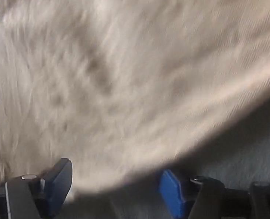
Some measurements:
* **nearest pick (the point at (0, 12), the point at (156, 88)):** point at (156, 88)
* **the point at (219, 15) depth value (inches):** 4.1
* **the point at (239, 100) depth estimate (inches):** 4.2
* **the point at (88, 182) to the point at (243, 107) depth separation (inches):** 3.6
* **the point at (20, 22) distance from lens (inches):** 8.4
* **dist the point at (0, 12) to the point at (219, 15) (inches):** 8.5
